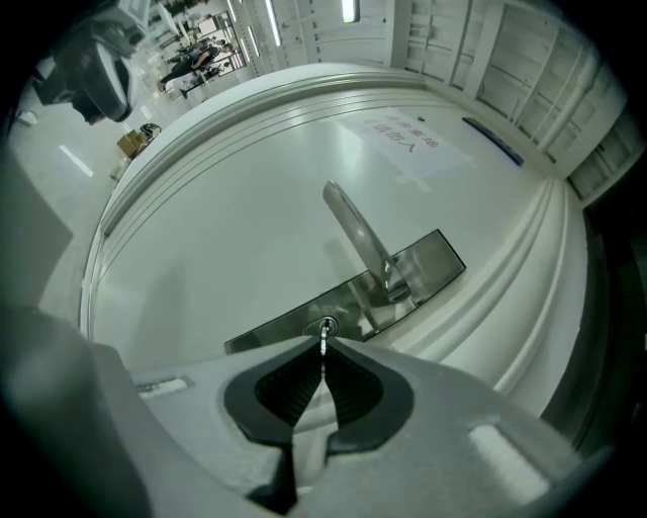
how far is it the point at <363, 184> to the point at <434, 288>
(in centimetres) About 18.7 centimetres.
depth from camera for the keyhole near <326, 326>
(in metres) Close to 0.160 metres.
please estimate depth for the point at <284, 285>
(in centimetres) Maybe 18.8 centimetres.
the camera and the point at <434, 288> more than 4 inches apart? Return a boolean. true
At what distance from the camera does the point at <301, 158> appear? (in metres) I'd say 0.279 metres.
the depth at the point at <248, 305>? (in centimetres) Depth: 18.4 centimetres.
